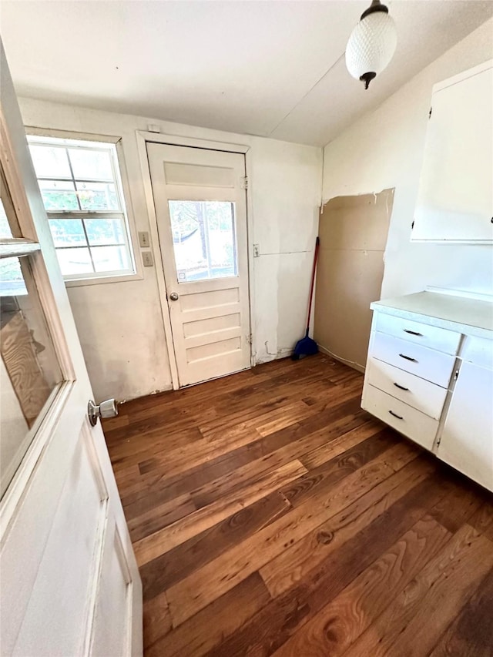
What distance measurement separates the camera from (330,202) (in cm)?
261

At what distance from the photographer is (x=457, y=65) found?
1.59 meters

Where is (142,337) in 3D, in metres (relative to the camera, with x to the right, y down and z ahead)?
(-0.87, 0.08, 2.22)

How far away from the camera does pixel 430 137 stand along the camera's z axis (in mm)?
1695

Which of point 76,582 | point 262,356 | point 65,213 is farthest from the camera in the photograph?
point 262,356

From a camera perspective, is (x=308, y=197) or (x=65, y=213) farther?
(x=308, y=197)

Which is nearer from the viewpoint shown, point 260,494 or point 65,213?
point 260,494

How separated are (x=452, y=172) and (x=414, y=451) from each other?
1.77 meters

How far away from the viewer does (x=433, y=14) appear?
4.49ft

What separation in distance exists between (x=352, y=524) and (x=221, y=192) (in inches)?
94.3

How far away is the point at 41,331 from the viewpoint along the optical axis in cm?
58

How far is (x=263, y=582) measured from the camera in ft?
3.56

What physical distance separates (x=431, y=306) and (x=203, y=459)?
1.68 metres

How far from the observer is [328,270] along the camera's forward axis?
2799 mm

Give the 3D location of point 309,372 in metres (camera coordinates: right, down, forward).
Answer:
(0.64, 0.45, 2.69)

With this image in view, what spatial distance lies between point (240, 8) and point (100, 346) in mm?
2146

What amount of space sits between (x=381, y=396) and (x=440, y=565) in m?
0.86

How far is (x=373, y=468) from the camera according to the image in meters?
1.58

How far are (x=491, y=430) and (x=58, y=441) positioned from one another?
5.67 feet

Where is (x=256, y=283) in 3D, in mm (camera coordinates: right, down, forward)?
(95, -441, 2609)

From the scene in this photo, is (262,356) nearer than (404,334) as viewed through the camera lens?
No

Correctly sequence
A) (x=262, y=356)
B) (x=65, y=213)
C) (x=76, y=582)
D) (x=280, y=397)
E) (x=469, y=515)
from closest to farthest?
(x=76, y=582)
(x=469, y=515)
(x=65, y=213)
(x=280, y=397)
(x=262, y=356)

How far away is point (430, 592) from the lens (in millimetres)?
1046
